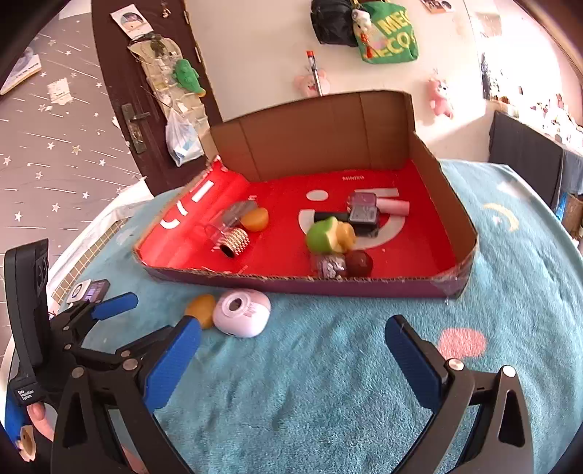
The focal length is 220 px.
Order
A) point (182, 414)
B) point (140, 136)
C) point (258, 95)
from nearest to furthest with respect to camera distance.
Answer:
1. point (182, 414)
2. point (140, 136)
3. point (258, 95)

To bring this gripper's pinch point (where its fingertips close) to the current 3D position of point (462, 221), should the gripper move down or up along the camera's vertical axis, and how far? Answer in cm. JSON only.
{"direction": "up", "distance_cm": 6.0}

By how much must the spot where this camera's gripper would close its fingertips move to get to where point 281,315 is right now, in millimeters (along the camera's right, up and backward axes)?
(-11, -19, -64)

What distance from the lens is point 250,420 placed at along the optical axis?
0.128 metres

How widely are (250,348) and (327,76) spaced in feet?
4.515

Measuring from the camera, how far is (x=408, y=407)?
0.357 feet

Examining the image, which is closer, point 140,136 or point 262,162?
point 262,162

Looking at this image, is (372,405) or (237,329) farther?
(237,329)

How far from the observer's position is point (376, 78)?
2.985 feet

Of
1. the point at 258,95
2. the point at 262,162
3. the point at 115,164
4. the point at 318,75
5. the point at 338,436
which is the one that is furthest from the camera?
the point at 258,95

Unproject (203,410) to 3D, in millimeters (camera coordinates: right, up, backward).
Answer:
(-72, -127, -138)

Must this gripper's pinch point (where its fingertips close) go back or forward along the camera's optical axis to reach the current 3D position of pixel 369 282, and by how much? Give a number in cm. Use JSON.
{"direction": "forward", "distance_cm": 2.0}

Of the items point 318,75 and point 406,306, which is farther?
point 318,75

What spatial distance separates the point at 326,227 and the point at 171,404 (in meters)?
0.221

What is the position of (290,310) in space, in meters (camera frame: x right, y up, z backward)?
(-0.001, -0.051, -0.195)

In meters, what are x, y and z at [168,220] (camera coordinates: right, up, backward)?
(-0.185, 0.049, -0.295)

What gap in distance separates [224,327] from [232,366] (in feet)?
0.115

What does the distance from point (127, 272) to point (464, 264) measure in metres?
0.457

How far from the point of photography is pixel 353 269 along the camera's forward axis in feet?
0.609

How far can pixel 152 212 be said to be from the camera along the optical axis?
1.669 feet

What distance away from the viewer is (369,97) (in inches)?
10.22

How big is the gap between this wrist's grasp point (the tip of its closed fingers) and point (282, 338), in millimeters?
59

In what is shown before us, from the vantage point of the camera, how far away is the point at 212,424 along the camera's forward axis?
0.128 m

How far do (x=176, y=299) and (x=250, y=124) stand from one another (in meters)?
0.307

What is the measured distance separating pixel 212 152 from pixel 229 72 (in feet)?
3.950

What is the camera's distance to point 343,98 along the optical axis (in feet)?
0.902

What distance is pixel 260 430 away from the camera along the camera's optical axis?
0.121 meters
